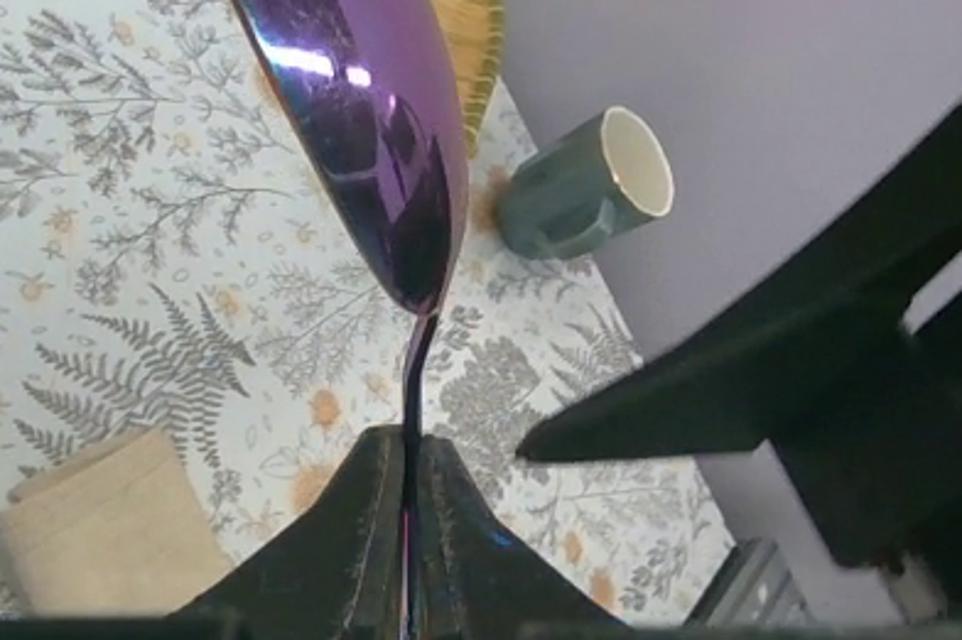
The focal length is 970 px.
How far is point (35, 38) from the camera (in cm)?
49.0
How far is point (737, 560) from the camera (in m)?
0.81
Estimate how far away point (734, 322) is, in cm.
21.2
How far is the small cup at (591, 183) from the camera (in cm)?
68.8
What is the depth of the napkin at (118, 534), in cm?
40.1
